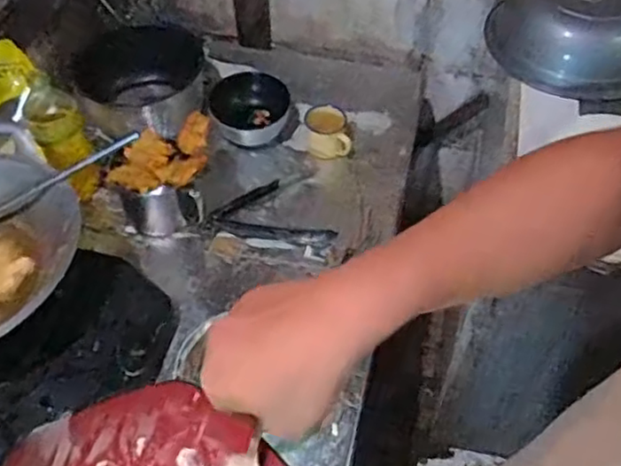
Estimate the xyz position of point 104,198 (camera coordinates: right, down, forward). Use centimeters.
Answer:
(-36.0, -6.1, 115.5)

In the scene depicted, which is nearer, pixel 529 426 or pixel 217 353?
pixel 217 353

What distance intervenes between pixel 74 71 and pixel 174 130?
309 millimetres

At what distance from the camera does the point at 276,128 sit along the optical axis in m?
1.204

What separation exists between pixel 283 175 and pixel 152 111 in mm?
253

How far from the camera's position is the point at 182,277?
1043mm

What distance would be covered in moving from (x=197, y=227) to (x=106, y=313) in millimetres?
278

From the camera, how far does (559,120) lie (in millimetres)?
1032

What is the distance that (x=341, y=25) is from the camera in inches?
57.11

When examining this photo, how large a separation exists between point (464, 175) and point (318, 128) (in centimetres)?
65.5

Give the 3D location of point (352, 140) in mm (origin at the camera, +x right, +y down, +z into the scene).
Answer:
(76, -168, 1184)

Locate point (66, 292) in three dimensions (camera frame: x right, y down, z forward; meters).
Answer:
(-0.315, 0.077, 0.857)

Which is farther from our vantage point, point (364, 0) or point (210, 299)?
point (364, 0)

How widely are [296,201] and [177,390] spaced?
2.194ft

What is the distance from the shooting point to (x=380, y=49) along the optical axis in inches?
57.12

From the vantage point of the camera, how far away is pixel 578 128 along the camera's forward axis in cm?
101.1

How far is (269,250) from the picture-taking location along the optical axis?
108.1cm

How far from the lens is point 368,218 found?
1.089 m

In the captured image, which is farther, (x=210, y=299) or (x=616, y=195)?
(x=210, y=299)

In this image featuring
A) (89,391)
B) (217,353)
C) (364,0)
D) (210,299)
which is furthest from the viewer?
(364,0)

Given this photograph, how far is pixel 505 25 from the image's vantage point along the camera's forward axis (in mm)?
1085

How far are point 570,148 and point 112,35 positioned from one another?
1061 mm

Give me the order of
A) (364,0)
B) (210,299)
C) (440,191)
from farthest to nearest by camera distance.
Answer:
(440,191) → (364,0) → (210,299)
